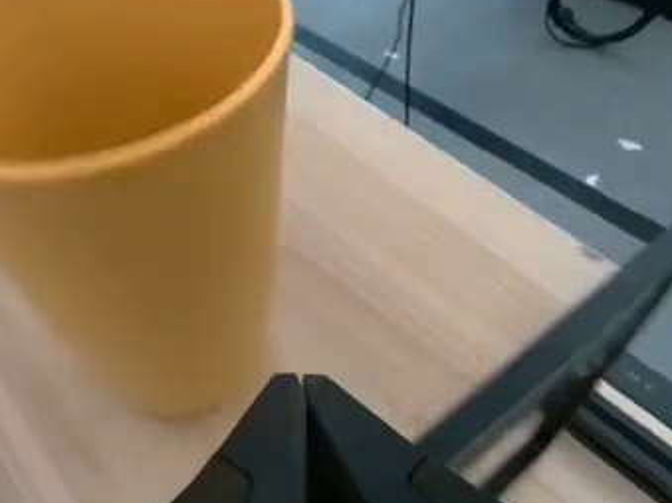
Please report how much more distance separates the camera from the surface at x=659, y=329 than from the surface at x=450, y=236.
The gap is 108.9 cm.
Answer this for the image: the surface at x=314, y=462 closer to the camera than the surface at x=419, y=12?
Yes
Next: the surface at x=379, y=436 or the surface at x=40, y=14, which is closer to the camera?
The surface at x=379, y=436, by the look of it.
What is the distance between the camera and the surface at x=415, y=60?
Close to 193.8 cm.
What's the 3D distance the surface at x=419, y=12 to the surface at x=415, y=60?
Just about 25.1 cm.
